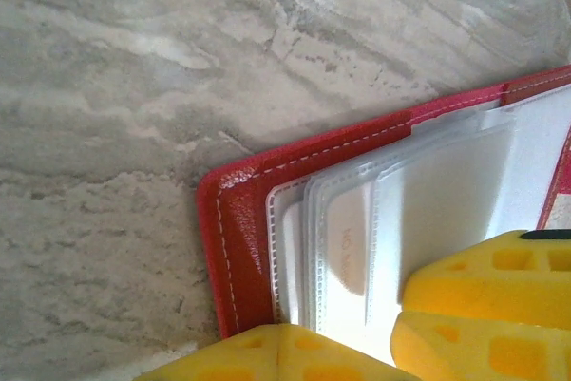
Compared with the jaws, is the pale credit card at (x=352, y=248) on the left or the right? Right
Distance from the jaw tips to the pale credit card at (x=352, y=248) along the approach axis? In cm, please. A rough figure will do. 1cm
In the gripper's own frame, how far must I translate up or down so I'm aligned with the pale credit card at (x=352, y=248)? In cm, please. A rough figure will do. 2cm up
